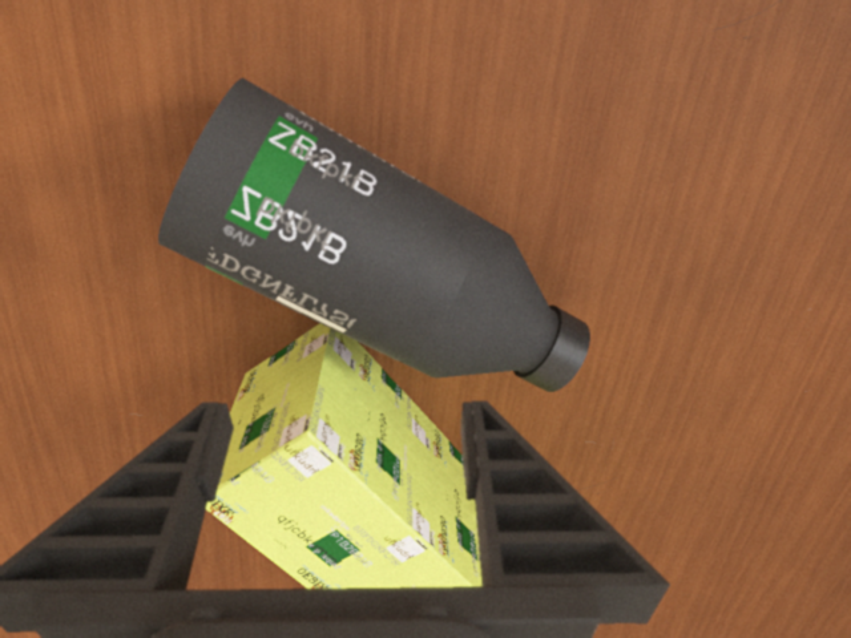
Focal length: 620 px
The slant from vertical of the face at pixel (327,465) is 89 deg.
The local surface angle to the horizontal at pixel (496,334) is 32 deg.
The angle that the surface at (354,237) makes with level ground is 26 deg.
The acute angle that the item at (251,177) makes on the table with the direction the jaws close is 31 deg.
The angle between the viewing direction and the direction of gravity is 30 deg.
